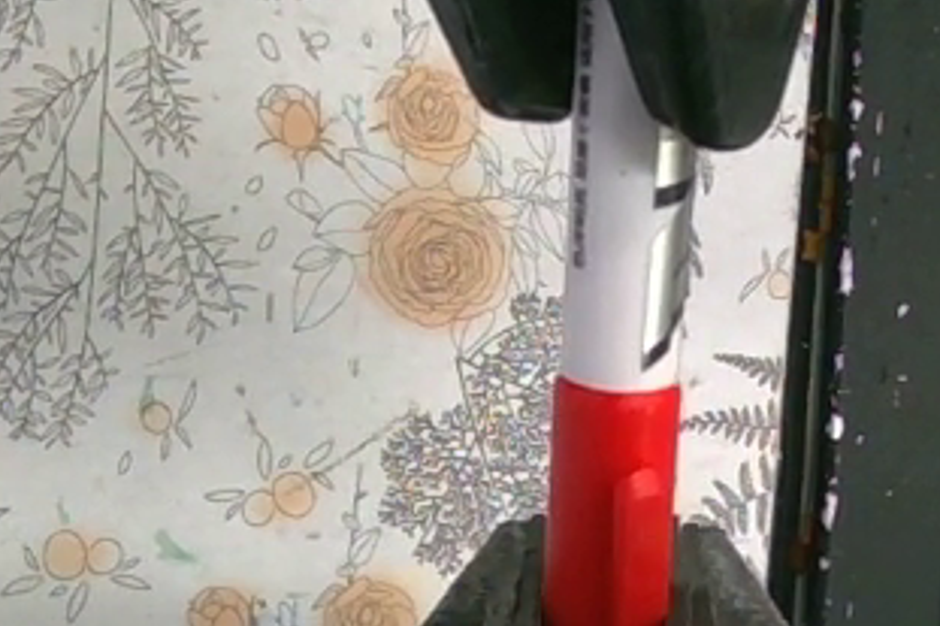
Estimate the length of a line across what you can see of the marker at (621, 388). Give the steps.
Real span ~ 1.0 cm
Edge pixels: (556, 385), (677, 392)
Span in pixels = sqrt((677 - 556)**2 + (392 - 385)**2) = 121 px
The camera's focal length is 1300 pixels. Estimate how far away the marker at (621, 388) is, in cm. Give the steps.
Distance = focal length * real span / span in pixels = 1300 * 1.0 / 121 = 10.7 cm
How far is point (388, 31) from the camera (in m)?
0.374
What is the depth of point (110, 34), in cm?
35.5
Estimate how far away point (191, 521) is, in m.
0.352
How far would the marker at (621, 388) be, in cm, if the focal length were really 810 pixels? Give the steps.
Distance = focal length * real span / span in pixels = 810 * 1.0 / 121 = 6.7 cm
